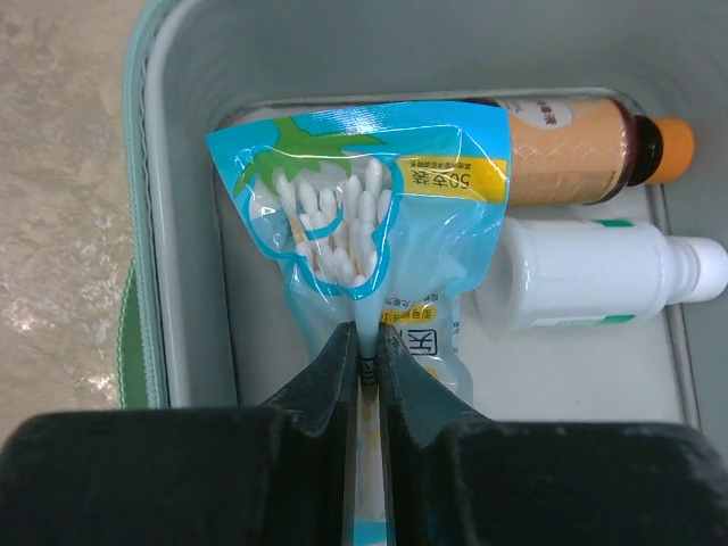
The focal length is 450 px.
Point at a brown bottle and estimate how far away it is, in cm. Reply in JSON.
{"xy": [577, 148], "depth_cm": 16.4}
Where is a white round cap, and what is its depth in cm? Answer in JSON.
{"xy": [711, 255], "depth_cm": 18.2}
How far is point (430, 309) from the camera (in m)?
0.143
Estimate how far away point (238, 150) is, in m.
0.135
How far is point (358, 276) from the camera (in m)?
0.131
